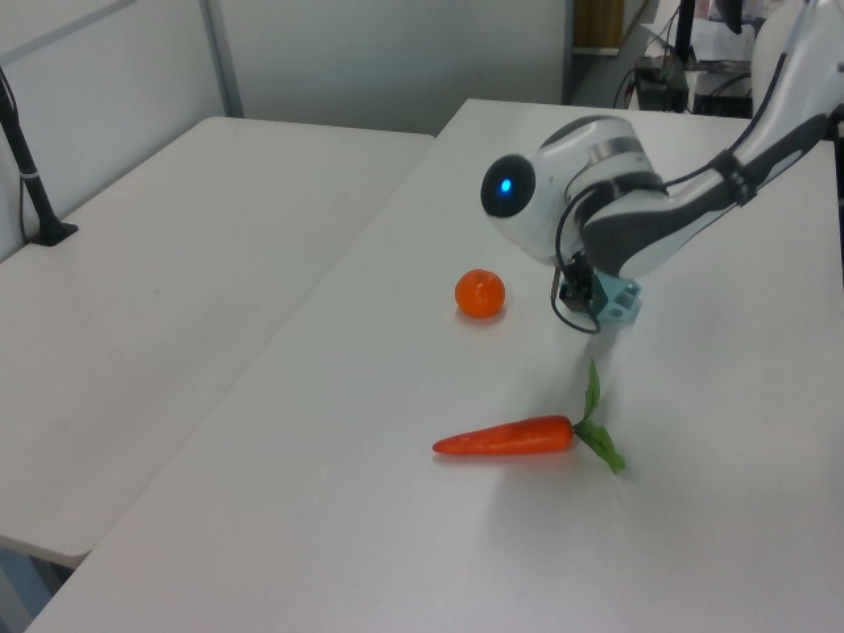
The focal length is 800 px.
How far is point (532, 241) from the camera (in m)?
0.898
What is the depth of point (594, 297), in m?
1.115
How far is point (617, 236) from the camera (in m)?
0.810
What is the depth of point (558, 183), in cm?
84.8
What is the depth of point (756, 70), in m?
0.793
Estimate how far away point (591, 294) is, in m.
1.095
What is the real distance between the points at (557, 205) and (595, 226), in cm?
5.5
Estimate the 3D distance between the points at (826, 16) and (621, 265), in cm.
29.6
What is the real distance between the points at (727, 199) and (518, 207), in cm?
20.6
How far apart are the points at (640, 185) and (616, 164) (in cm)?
3.3
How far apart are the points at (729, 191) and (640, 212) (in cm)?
8.7
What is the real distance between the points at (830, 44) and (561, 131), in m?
0.270
